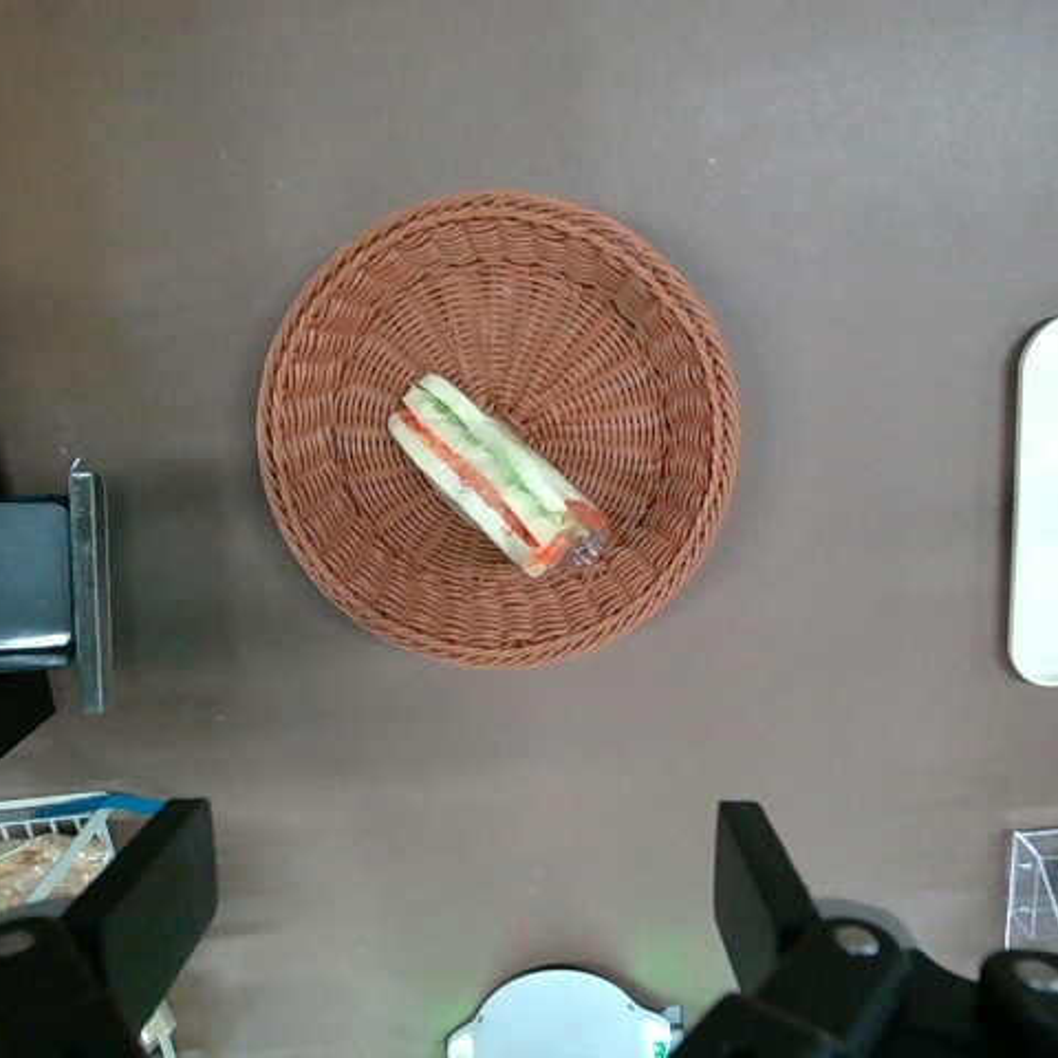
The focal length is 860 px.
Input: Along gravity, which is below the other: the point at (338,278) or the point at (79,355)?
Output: point at (79,355)
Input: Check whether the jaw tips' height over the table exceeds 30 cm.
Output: yep
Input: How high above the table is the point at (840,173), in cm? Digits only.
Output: 0.0
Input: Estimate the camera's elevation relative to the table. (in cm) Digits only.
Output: 57.1
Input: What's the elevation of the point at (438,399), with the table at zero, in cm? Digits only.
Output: 4.6
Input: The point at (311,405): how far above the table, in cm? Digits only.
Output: 3.1
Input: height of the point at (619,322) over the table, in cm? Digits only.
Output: 1.6
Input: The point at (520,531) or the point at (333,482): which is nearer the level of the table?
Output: point at (333,482)
